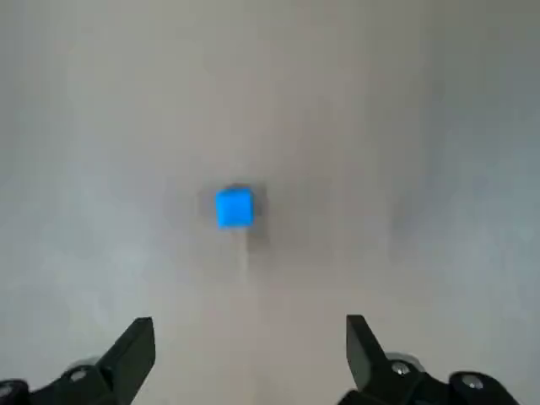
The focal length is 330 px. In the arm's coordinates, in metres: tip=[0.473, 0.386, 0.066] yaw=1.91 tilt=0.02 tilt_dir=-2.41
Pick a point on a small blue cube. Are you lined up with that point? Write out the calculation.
Small blue cube: pixel (233, 202)
Where the gripper would land: (259, 277)
Gap right in the picture ≈ -0.015 m
Gap up in the picture ≈ 0.051 m
Picture right, in the arm's axes = (cos(yaw), sin(yaw)) = (cos(1.91), sin(1.91)) = (-0.333, 0.943)
Picture up, in the arm's axes = (-sin(yaw), cos(yaw)) = (-0.943, -0.333)
Move = gap right × picture right + gap up × picture up = -0.015 × (-0.333, 0.943) + 0.051 × (-0.943, -0.333) = (-0.043, -0.031) m
Target = tip + move = (0.473, 0.386) + (-0.043, -0.031) = (0.430, 0.355) m
Distance to move = √((-0.043)² + (-0.031)²) = 0.053 m
Lined up (within 0.02 m)? 0.053 ≥ 0.02, so no
